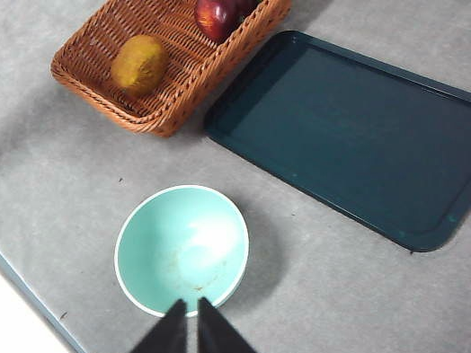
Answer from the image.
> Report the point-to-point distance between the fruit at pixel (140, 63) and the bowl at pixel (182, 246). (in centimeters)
21.2 centimetres
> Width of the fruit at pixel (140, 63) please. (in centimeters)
5.7 centimetres
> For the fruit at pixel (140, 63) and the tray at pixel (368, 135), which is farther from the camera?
The fruit
